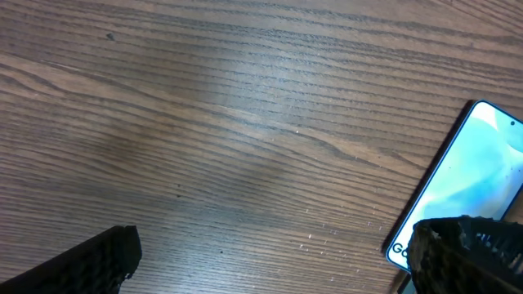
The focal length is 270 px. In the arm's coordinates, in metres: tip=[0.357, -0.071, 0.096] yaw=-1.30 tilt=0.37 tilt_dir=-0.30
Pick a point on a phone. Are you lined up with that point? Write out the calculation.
Phone: at (472, 184)
Where the gripper would land: (232, 171)
Offset right in the image ≈ 0.209 m
Offset up in the image ≈ -0.018 m
Image right, in the arm's axes = (cos(yaw), sin(yaw)) = (cos(-1.30), sin(-1.30)) = (0.267, -0.964)
Image up, in the arm's axes = (-sin(yaw), cos(yaw)) = (0.964, 0.267)
Move = offset right × image right + offset up × image up = 0.209 × (0.267, -0.964) + (-0.018) × (0.964, 0.267) = (0.038, -0.206) m
New position = tip + move = (0.357, -0.071) + (0.038, -0.206) = (0.395, -0.277) m
Length of the move = √(0.038² + (-0.206)²) = 0.209 m
Lined up (within 0.02 m)? 0.209 ≥ 0.02, so no
